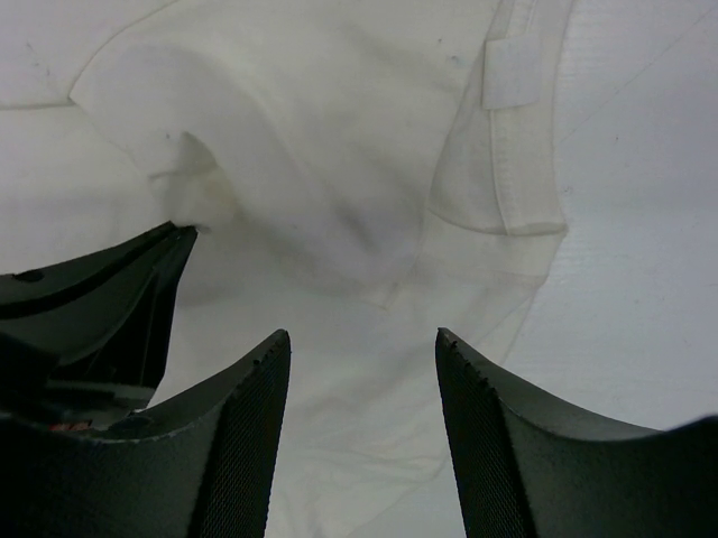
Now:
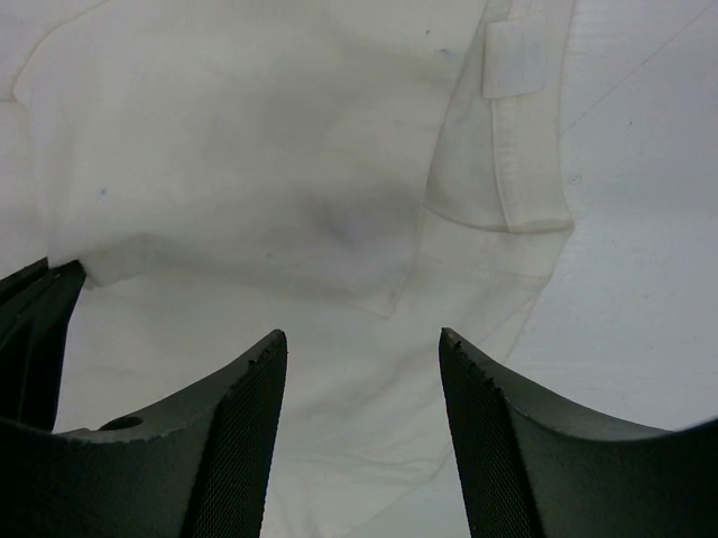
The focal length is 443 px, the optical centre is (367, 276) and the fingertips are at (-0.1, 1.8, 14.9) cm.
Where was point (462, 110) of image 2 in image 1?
[465, 119]
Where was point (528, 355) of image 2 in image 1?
[526, 357]
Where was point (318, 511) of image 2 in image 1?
[322, 510]
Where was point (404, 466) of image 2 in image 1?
[407, 464]
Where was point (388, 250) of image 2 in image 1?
[396, 249]
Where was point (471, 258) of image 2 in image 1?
[471, 259]
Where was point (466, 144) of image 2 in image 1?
[467, 151]
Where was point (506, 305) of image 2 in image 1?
[504, 305]
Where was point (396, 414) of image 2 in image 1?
[399, 410]
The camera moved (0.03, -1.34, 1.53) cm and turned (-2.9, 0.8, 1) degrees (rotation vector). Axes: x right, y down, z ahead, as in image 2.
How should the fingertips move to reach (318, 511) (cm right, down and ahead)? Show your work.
Same point in image 1: (322, 510)
Lens distortion: small
With the camera's turn undone = (322, 510) rotated by (2.9, -0.8, -1) degrees = (321, 483)
Disparity in y = 483 - 511 = -28 px
Pixels from centre = 483 - 276 = 207 px
Depth = (focal length * move down - pixels from centre * move ahead) / disparity = (443 * (-1.34) - 207 * 1.53) / (-28) = (-593.62 - 316.71) / (-28) = -910.33 / (-28) = 32.5 cm
Right of the camera: about -3.7 cm
Down from the camera: about 17.5 cm
Offset = (right, down, depth) - fingertips = (-3.7, 17.5, 32.5) - (-0.1, 1.8, 14.9) = (-3.6, 15.7, 17.6) cm
Between the fingers? no
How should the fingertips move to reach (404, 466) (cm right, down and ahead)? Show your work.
Same point in image 1: (407, 464)
Lens distortion: small
With the camera's turn undone = (407, 464) rotated by (2.9, -0.8, -1) degrees = (403, 437)
Disparity in y = 437 - 466 = -29 px
Pixels from centre = 437 - 276 = 161 px
Depth = (focal length * move down - pixels from centre * move ahead) / disparity = (443 * (-1.34) - 161 * 1.53) / (-29) = (-593.62 - 246.33) / (-29) = -839.95 / (-29) = 29.0 cm
Right of the camera: about 2.4 cm
Down from the camera: about 12.6 cm
Offset = (right, down, depth) - fingertips = (2.4, 12.6, 29.0) - (-0.1, 1.8, 14.9) = (2.5, 10.8, 14.1) cm
Between the fingers? no
